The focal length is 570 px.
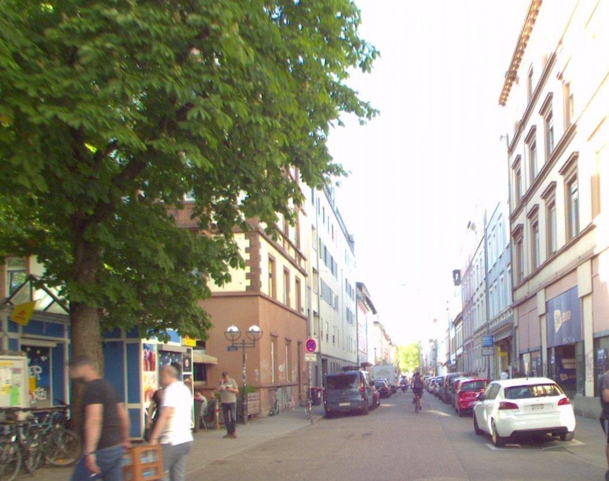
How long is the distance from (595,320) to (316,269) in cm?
2457

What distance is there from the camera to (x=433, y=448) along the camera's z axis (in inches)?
432

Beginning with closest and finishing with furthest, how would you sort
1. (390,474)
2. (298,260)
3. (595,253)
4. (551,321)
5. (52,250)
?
(390,474) → (52,250) → (595,253) → (551,321) → (298,260)

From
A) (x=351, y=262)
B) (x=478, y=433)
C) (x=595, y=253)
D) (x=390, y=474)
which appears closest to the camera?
(x=390, y=474)

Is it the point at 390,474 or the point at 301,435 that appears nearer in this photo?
the point at 390,474

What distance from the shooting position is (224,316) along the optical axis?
79.1 feet

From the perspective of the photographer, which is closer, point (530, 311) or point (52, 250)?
point (52, 250)

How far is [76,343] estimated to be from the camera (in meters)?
11.8

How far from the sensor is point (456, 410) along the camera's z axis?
2354 centimetres

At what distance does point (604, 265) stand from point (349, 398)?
1220 cm

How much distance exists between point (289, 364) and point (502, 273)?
44.9 ft

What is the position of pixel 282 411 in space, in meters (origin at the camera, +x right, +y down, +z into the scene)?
(-0.97, 7.53, 25.14)

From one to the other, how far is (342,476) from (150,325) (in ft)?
22.1

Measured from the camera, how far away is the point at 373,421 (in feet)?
60.9

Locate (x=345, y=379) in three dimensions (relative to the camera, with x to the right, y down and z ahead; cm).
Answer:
(180, 591, 2412)

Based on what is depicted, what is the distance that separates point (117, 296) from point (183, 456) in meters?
6.06

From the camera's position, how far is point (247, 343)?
23714mm

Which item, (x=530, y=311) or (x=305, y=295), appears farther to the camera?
(x=305, y=295)

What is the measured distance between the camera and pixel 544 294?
2177 cm

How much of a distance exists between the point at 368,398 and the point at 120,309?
14509 millimetres

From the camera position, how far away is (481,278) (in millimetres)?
43523

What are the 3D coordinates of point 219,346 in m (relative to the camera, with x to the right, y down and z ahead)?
(-3.38, 4.34, 23.89)

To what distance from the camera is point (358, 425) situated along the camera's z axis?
17.4 m
